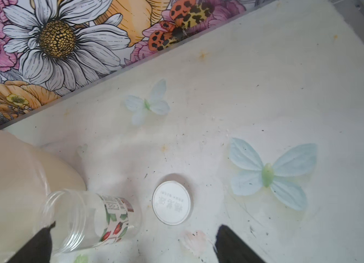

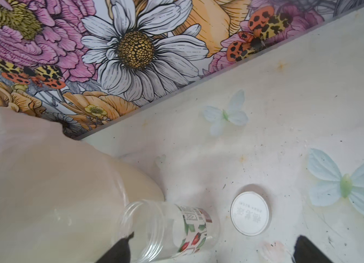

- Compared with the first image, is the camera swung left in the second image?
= yes
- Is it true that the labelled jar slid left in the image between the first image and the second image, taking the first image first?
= no
